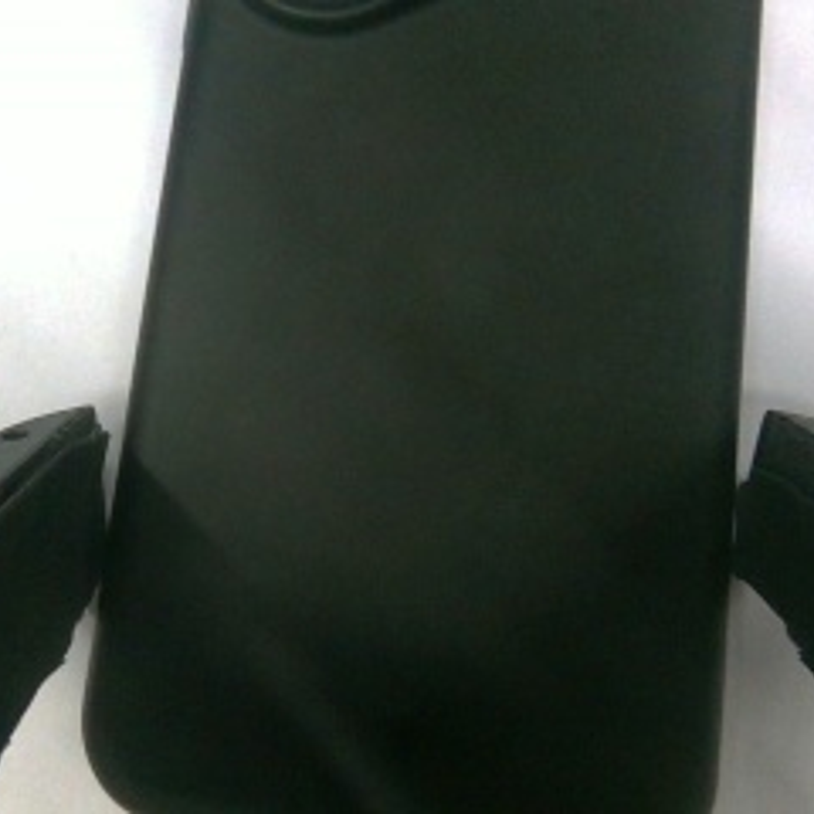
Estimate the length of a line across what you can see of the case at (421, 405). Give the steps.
True span: about 6.9 cm
Edge pixels: (133, 390), (736, 422)
Apparent span = sqrt((736 - 133)^2 + (422 - 390)^2) = 604 px
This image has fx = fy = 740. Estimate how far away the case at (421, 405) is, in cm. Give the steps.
Depth = focal length * true span / apparent span = 740 * 6.9 / 604 = 8.5 cm
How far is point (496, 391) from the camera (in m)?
0.084
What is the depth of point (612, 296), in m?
0.085
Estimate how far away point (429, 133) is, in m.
0.086
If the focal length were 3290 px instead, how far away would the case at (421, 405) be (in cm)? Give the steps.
Depth = focal length * true span / apparent span = 3290 * 6.9 / 604 = 37.6 cm
